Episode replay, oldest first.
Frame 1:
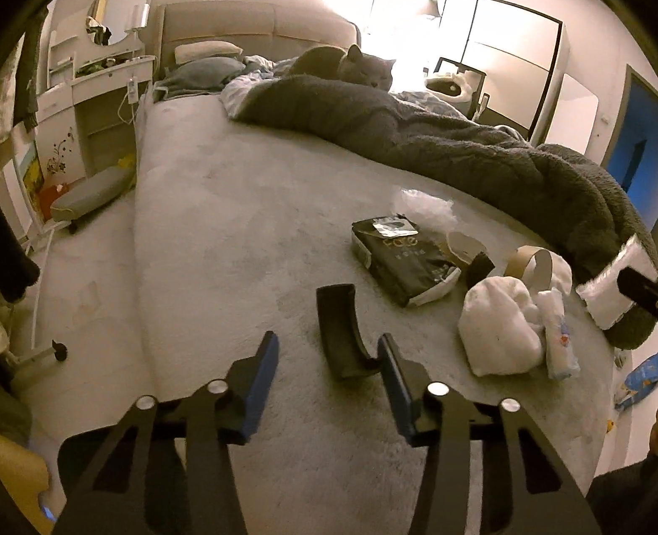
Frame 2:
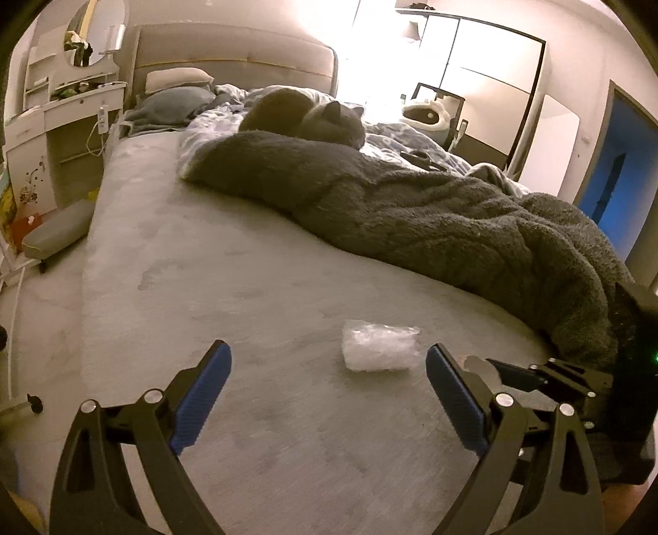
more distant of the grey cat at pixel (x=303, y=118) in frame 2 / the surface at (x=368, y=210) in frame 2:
the grey cat at pixel (x=303, y=118) in frame 2
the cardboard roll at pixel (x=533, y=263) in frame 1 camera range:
15.8 cm
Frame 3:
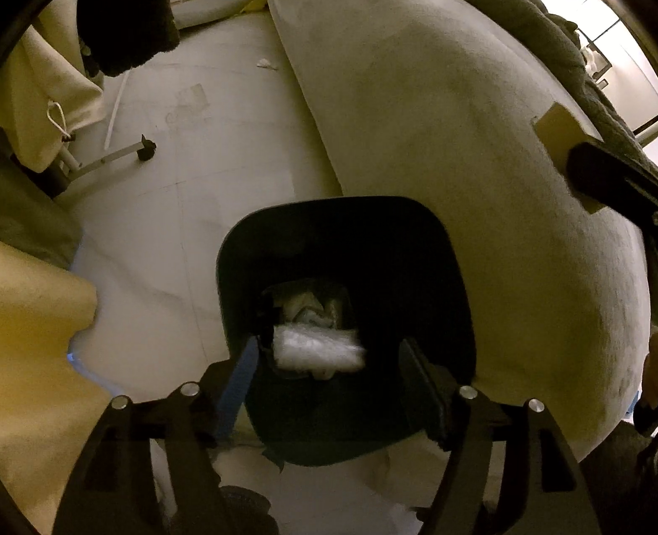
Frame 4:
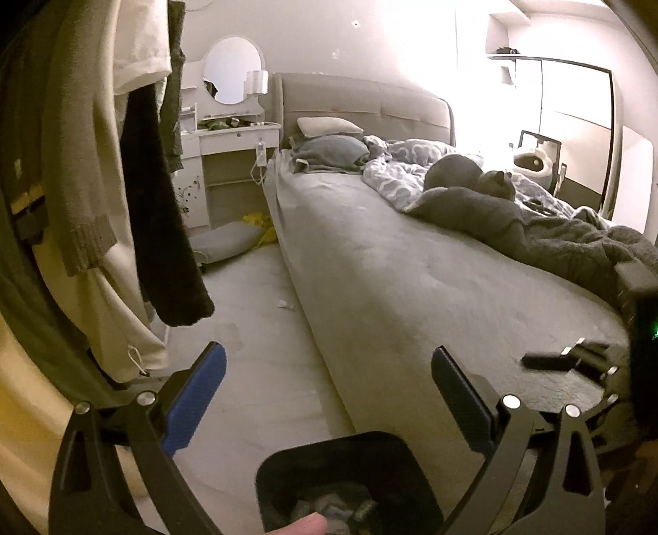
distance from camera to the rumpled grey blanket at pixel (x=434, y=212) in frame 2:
32.7 cm
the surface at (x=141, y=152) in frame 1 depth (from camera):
38.5 cm
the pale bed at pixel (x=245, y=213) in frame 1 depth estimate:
20.9 cm
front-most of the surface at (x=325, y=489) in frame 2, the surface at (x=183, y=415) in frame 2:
the surface at (x=183, y=415) in frame 2
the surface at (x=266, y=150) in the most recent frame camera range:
143.1 cm
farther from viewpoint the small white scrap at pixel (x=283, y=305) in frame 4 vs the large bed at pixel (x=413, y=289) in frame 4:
the small white scrap
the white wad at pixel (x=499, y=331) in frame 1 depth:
11.8 cm
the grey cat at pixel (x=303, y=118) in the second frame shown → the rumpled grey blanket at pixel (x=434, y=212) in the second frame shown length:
27.1 cm
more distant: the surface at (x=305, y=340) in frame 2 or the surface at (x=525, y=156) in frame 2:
the surface at (x=525, y=156) in frame 2
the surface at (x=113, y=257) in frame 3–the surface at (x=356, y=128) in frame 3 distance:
52.0 cm
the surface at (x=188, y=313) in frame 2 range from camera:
19.7 cm
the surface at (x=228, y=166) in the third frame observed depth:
49.9 cm
